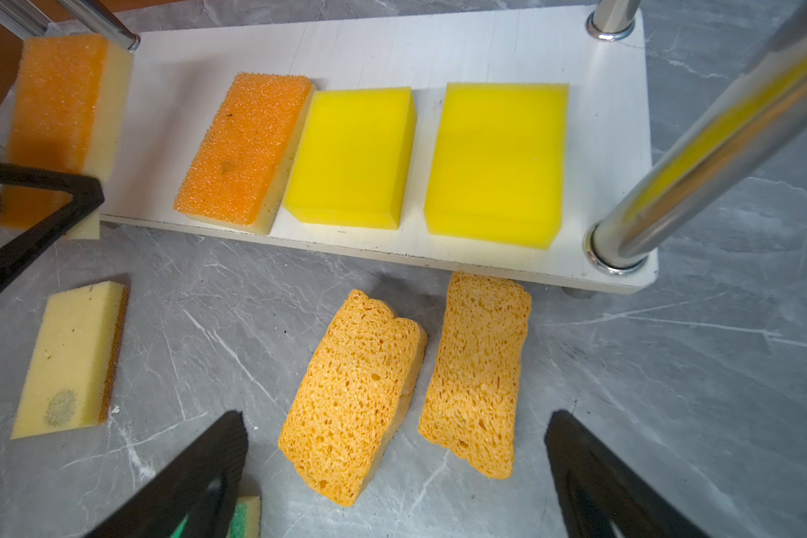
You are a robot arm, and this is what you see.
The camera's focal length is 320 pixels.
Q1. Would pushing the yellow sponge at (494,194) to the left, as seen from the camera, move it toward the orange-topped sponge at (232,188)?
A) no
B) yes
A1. B

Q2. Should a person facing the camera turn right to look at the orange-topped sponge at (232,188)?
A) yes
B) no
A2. A

